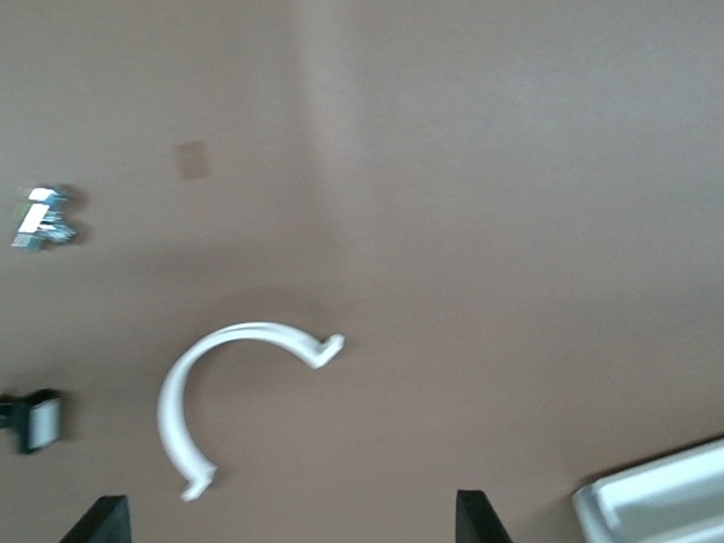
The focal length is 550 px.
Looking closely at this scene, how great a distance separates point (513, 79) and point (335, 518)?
417 millimetres

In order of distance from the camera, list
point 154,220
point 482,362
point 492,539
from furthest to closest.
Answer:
1. point 482,362
2. point 154,220
3. point 492,539

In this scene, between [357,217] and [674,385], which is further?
[674,385]

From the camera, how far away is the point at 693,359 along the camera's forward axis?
499 millimetres

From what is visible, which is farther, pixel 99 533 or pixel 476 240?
pixel 476 240

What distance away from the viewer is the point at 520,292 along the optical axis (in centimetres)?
48.3

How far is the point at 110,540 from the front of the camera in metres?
0.13

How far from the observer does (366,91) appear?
45.0 cm

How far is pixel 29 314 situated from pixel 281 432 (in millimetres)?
247

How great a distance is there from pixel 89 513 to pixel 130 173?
1.218ft

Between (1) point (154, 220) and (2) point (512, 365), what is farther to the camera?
(2) point (512, 365)

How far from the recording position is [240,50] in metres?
0.44

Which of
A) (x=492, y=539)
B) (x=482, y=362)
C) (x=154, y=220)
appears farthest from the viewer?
(x=482, y=362)

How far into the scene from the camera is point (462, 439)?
0.50m

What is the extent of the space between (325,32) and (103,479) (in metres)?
0.44

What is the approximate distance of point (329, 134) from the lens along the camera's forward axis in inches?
17.86

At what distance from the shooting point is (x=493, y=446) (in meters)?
0.51

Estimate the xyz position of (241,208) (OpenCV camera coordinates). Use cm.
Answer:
(-10.1, -5.2, 46.0)

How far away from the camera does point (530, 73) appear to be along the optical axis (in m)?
0.45

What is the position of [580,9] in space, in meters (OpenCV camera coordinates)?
(0.170, -0.204, 0.447)

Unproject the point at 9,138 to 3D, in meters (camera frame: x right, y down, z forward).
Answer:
(-0.291, -0.110, 0.441)

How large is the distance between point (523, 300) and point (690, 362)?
16.2cm

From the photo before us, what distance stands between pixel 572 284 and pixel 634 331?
0.07 meters
